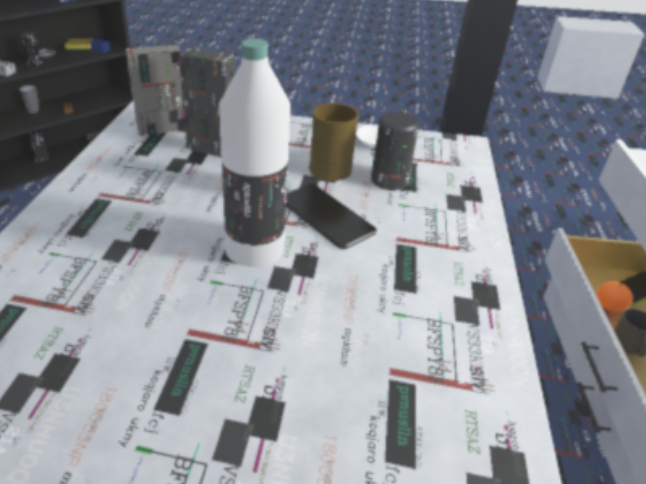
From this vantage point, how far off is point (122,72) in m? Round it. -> 2.46 m.
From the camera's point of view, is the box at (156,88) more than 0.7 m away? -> Yes.
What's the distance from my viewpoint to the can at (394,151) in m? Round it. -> 0.90 m.
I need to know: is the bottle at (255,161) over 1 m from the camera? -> No.
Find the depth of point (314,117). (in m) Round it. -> 0.90 m.
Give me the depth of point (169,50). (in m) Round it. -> 0.96 m.
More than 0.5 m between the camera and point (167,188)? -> Yes.
